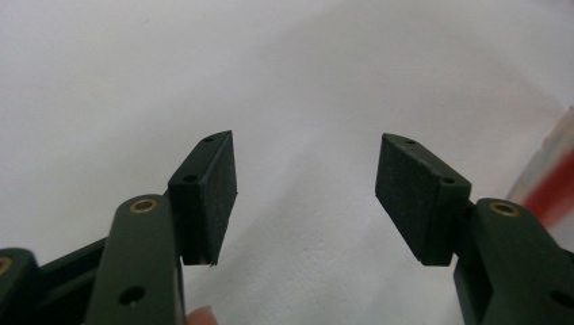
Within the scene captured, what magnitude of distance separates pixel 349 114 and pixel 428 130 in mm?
50

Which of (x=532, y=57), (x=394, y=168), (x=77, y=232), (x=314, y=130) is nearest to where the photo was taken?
(x=394, y=168)

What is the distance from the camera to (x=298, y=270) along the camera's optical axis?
0.134 m

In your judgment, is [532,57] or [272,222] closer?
[272,222]

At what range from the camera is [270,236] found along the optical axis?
0.141m

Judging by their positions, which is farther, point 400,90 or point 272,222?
point 400,90

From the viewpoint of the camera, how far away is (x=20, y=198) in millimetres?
143

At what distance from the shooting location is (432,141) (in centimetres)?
17.7

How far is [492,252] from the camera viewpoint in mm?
61

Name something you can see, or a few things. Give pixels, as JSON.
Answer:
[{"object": "bag", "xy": [555, 186]}]

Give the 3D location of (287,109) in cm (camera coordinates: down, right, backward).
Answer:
(-3.3, 0.0, -18.3)

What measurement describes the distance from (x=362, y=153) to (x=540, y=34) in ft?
0.695

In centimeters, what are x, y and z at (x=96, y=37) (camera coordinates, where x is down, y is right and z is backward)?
(-8.9, -13.5, -20.6)

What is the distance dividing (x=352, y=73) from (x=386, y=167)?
118 millimetres

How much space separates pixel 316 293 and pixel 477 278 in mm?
76

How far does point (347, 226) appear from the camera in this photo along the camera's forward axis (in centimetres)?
14.5

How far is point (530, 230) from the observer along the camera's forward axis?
66 mm

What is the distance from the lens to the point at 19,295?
54 millimetres
